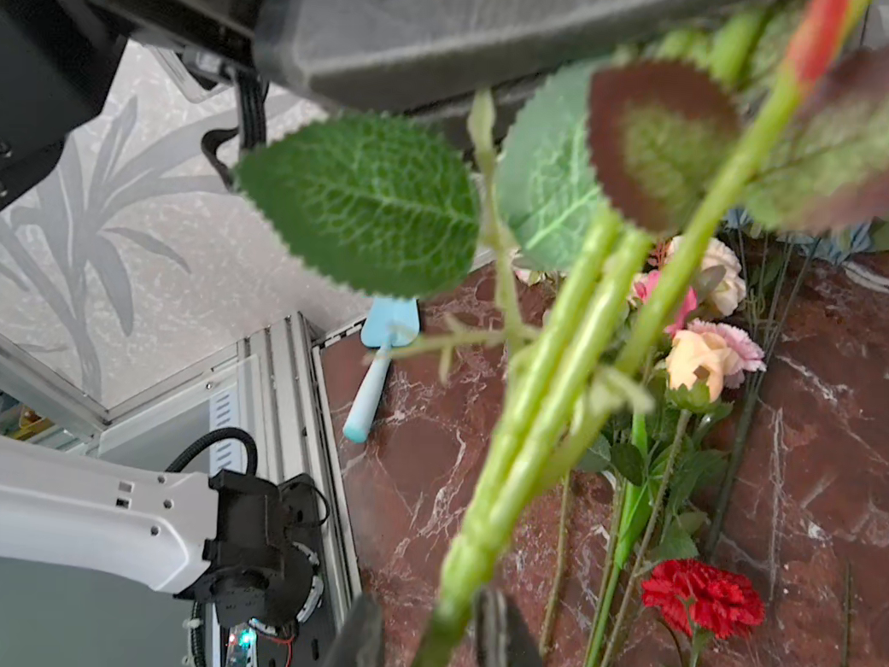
the red carnation near (694, 592) left/right of gripper:
Right
the pink flower near (716, 353) from gripper fingertips:
39.6 centimeters
estimated depth of the red carnation near (694, 592):
37.8 centimeters
